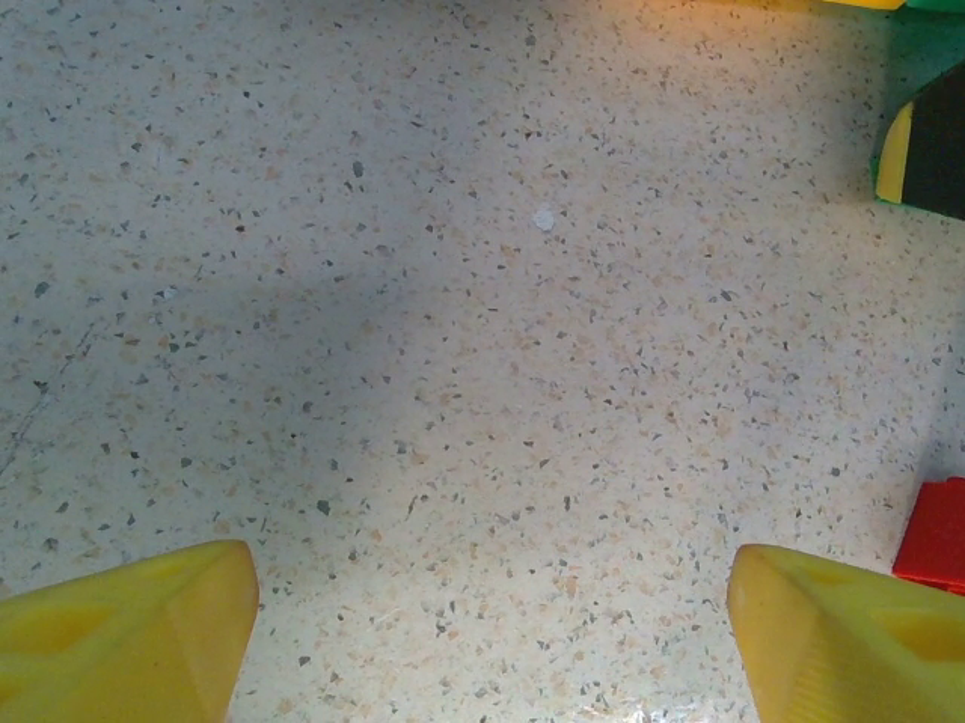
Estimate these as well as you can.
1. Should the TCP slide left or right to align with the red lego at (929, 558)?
It's right for the red lego at (929, 558).
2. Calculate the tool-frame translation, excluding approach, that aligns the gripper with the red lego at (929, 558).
It's 150mm to the right and 77mm down in the gripper's frame.
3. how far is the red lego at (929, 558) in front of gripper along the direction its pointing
It's 81mm.
